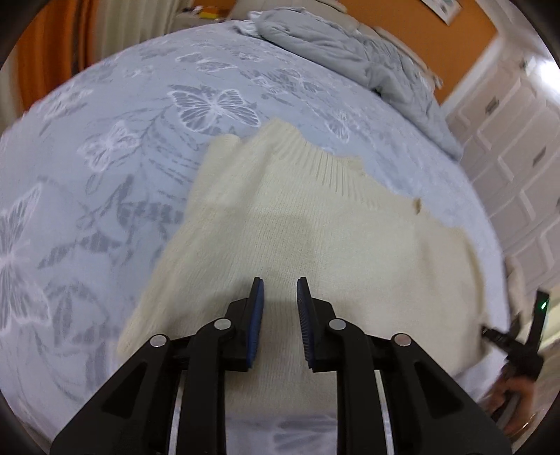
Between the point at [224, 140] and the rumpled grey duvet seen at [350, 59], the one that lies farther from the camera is the rumpled grey duvet seen at [350, 59].
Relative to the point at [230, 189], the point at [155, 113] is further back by 5 centimeters.
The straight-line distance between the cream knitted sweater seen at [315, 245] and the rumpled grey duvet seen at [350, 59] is 106 centimeters.
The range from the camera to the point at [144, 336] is 9 centimeters.
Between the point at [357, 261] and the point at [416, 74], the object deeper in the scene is the point at [416, 74].
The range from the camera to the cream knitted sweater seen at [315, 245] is 17 centimeters.
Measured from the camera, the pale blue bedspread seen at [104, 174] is 14 centimeters away.
